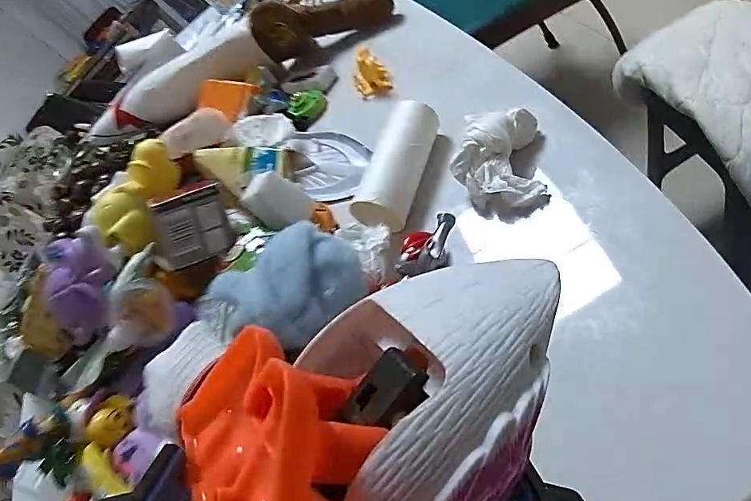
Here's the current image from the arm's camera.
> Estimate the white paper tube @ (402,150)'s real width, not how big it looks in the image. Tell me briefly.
Around 3.7 centimeters, I'd say.
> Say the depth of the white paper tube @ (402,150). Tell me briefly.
Depth: 33.2 centimeters.
